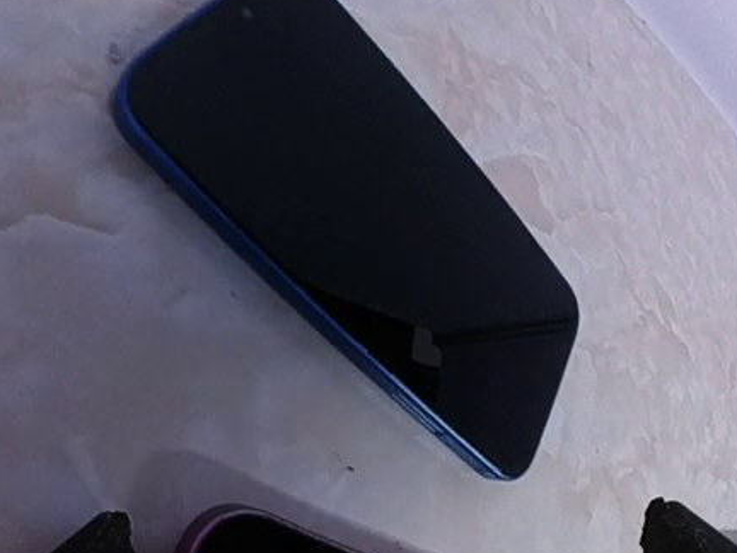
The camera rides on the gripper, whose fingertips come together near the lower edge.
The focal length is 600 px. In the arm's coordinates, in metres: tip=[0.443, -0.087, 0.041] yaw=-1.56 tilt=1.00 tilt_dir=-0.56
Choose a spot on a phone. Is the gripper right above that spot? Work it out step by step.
Phone: pixel (278, 120)
Where the gripper would land: (299, 531)
Error right in the picture ~ -0.010 m
Error up in the picture ~ 0.089 m
Picture right, in the arm's axes = (cos(yaw), sin(yaw)) = (cos(-1.56), sin(-1.56)) = (0.011, -1.000)
Picture up, in the arm's axes = (-sin(yaw), cos(yaw)) = (1.000, 0.011)
Move = error right * picture right + error up * picture up = -0.010 * (0.011, -1.000) + 0.089 * (1.000, 0.011) = (0.089, 0.011) m
Goal = tip + move = (0.443, -0.087) + (0.089, 0.011) = (0.532, -0.076) m
Distance to move = sqrt(0.089**2 + 0.011**2) = 0.090 m
Lined up (within 0.02 m)? 0.090 >= 0.02, so no
